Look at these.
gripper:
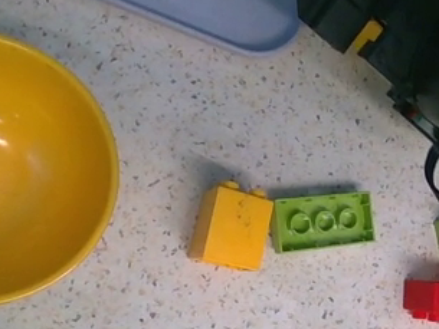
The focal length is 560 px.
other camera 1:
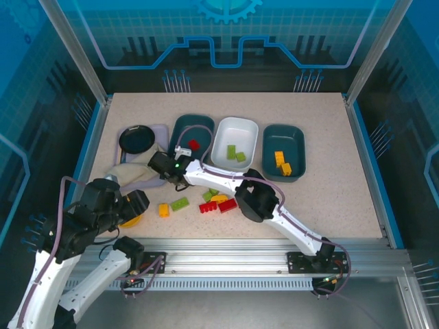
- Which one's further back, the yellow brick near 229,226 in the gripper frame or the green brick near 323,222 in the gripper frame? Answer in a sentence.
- That's the green brick.
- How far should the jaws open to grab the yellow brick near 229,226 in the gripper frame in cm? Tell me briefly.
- Probably around 3.8cm.
